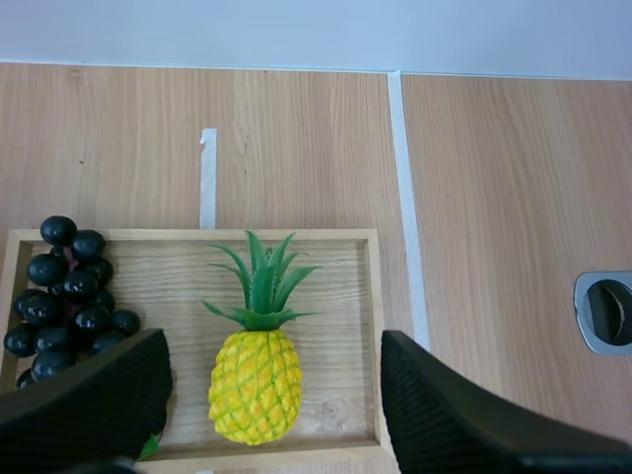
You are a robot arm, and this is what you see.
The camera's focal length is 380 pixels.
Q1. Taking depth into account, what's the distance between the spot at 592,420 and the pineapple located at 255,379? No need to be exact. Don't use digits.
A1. eleven inches

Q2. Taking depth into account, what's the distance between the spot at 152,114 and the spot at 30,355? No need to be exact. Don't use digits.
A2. eight inches

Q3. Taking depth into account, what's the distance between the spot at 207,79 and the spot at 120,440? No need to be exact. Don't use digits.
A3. twelve inches

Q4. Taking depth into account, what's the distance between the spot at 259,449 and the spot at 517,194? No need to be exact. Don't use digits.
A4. twelve inches

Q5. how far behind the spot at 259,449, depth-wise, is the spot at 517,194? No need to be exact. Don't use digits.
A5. three inches

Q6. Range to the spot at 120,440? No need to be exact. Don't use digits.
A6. four inches

